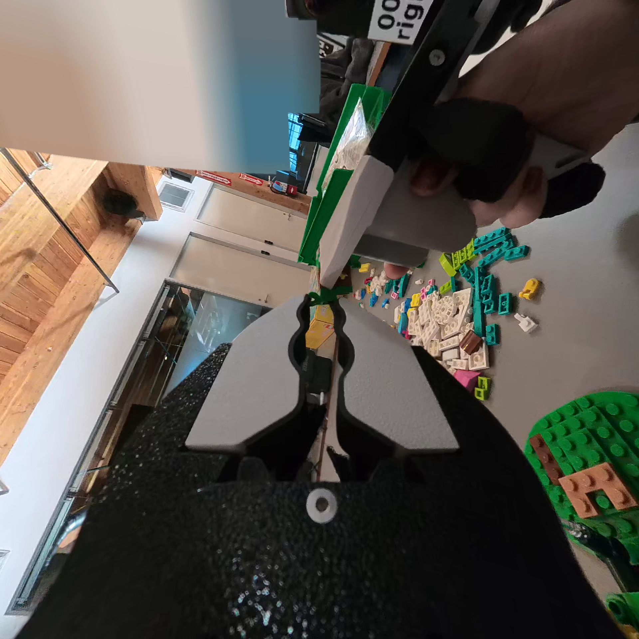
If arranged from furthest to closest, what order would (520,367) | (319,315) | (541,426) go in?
(319,315) → (520,367) → (541,426)

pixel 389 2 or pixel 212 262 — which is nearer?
pixel 389 2

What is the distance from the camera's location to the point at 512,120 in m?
0.091

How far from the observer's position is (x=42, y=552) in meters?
2.713

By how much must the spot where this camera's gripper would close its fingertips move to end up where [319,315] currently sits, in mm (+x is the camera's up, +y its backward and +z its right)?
(1, -464, -2)

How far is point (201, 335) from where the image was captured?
396.5 centimetres

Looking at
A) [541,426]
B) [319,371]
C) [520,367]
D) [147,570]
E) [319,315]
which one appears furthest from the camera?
[319,315]

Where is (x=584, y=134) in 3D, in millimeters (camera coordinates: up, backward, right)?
(85, -123, 122)

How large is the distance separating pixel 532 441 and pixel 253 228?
521.5 centimetres

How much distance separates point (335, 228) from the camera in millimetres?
117

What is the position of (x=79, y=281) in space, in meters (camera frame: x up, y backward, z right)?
(0.507, -3.570, -3.193)

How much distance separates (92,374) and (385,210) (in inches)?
170.46

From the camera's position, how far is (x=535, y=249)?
0.192m

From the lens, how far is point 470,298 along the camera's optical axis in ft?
0.764

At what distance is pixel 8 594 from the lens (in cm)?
248.9

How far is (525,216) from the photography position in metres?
0.140

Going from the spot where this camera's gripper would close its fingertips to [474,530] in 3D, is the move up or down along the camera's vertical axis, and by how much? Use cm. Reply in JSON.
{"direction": "down", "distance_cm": 4.6}

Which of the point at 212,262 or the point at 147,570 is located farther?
the point at 212,262

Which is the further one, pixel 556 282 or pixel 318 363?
pixel 318 363

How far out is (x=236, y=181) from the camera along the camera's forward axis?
135.57 inches

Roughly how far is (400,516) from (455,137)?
11.7 centimetres

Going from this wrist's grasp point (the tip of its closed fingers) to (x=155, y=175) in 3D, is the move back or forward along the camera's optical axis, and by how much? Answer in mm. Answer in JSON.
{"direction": "forward", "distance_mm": 4369}

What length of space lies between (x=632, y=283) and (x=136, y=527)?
0.712ft

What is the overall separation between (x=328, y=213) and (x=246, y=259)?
173.96 inches

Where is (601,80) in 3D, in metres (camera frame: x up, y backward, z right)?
(0.096, -0.107, 0.113)

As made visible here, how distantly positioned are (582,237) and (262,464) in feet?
0.715

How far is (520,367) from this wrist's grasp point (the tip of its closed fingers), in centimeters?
14.5
